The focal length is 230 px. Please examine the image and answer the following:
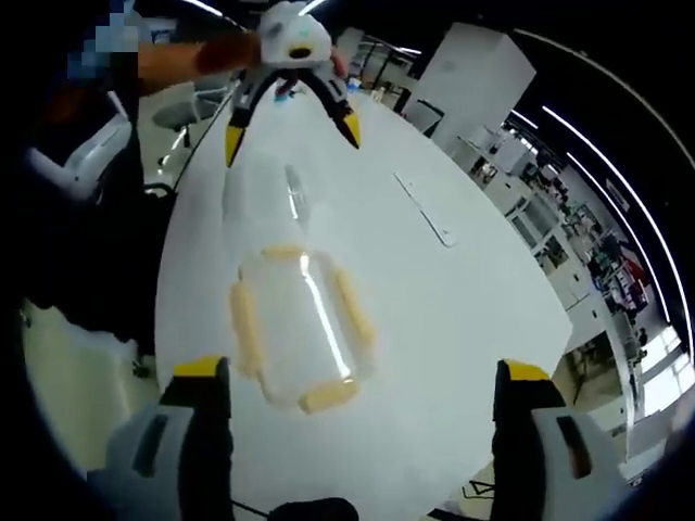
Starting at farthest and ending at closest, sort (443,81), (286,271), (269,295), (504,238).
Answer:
(443,81)
(504,238)
(286,271)
(269,295)

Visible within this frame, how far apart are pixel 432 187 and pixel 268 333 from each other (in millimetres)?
685

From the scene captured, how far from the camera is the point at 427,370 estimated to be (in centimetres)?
30.3

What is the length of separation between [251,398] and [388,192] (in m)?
0.536

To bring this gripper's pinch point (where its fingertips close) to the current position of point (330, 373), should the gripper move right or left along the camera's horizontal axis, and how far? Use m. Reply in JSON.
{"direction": "left", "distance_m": 0.046}

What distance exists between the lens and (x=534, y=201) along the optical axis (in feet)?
5.649

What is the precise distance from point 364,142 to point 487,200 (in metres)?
0.631

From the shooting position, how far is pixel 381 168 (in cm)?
65.9

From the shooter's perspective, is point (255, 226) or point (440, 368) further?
point (255, 226)

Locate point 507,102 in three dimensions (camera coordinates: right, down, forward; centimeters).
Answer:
(226.2, -246.6, 227.3)

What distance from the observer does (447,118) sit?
2.415 meters

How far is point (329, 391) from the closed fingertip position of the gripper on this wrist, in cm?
15.5

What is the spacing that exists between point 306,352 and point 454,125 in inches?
128.06

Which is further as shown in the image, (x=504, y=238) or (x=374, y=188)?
(x=504, y=238)

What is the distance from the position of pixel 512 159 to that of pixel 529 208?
63.0cm

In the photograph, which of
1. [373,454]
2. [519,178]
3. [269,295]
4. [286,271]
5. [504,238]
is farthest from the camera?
[519,178]

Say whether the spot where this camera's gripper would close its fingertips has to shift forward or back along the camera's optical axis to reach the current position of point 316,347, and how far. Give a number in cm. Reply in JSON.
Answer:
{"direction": "forward", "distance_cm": 14.1}

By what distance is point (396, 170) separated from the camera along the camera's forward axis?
694mm

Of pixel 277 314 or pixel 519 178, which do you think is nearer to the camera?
pixel 277 314

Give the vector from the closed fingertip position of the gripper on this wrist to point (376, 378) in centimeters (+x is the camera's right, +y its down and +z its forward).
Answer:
(1.0, 9.4, 14.3)

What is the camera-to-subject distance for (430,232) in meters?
0.532

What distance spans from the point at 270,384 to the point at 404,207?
1.593 feet

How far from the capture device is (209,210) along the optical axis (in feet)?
1.075

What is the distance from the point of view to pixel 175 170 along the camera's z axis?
1.247m

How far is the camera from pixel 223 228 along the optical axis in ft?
1.044

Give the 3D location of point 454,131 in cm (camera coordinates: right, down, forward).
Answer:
(129.3, -180.0, 254.9)

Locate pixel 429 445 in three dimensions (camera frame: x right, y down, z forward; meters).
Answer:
(0.095, 0.248, 0.228)
